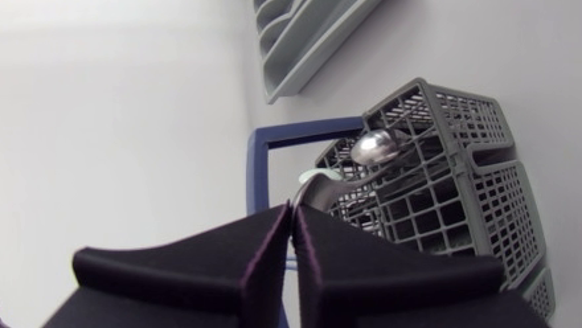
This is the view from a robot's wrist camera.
In the real scene, the metal spoon at pixel (x=374, y=150) and the spot at pixel (x=414, y=73) are separated by 17.9 centimetres, point to point.
In the depth comparison of the spot at pixel (x=451, y=163) and the grey drawer organizer at pixel (x=310, y=7), the closer one is the spot at pixel (x=451, y=163).
A string stretched from the grey drawer organizer at pixel (x=310, y=7) to the grey cutlery basket at pixel (x=455, y=180) would measure 37.5 centimetres.
The depth of the metal spoon at pixel (x=374, y=150) is 18.5 centimetres.
The depth of the grey cutlery basket at pixel (x=455, y=180) is 15.1 centimetres.
Measured from the camera, the spot at pixel (x=373, y=191) is 21.4 centimetres away.
The distance separating the spot at pixel (x=451, y=163) and the spot at pixel (x=528, y=265) is roughly 11.3 centimetres.
Comparing how far the spot at pixel (x=414, y=73) and the spot at pixel (x=528, y=265) are from the camera, the farther is the spot at pixel (x=414, y=73).
